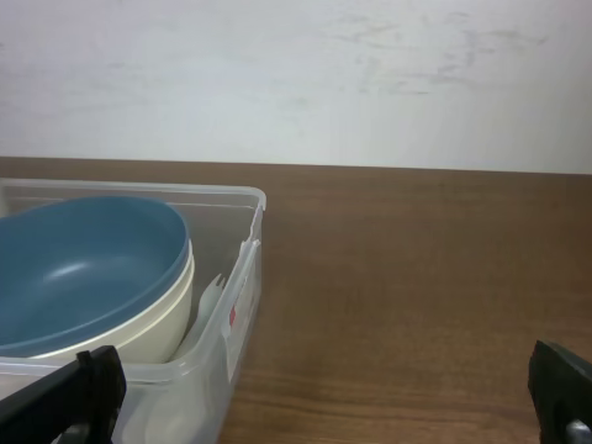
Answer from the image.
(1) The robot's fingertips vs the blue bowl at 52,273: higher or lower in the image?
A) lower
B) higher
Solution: A
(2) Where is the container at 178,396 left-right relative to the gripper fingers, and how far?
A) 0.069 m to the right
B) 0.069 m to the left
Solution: B
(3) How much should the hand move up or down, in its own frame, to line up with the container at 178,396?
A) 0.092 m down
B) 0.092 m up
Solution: A
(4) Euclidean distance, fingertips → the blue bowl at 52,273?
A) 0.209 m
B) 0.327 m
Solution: B
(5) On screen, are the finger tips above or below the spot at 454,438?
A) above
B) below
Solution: A
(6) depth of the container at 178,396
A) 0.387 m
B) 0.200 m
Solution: B
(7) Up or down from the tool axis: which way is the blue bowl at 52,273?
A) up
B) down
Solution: B
